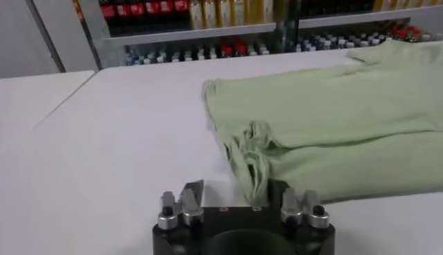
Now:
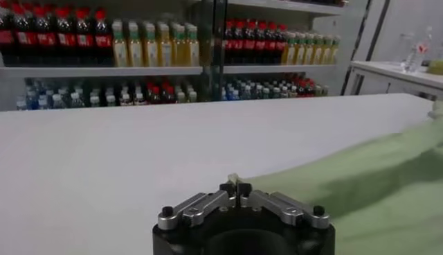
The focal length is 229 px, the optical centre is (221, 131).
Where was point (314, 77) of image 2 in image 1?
[421, 24]
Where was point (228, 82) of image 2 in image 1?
[304, 38]
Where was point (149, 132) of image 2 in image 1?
[214, 81]
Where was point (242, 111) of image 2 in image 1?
[309, 62]
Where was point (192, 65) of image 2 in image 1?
[265, 22]
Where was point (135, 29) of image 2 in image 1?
out of view
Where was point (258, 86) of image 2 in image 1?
[340, 41]
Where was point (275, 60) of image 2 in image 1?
[365, 7]
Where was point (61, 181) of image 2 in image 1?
[146, 116]
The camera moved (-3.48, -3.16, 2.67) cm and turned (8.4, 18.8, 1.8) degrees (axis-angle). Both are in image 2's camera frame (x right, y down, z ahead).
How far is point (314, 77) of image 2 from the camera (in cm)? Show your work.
In image 1: (421, 24)
Lens distortion: small
Corrected for the turn = (421, 24) rotated by (-8.4, -18.8, -1.8) degrees = (307, 74)
Disparity in x = 307 − 314 = -7 px, too small to triangulate
Estimated depth ≈ 189.1 cm
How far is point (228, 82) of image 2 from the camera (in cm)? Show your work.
In image 1: (304, 38)
Lens distortion: small
Corrected for the turn = (304, 38) rotated by (-8.4, -18.8, -1.8) degrees = (221, 78)
Disparity in x = 221 − 228 = -7 px, too small to triangulate
Estimated depth ≈ 158.3 cm
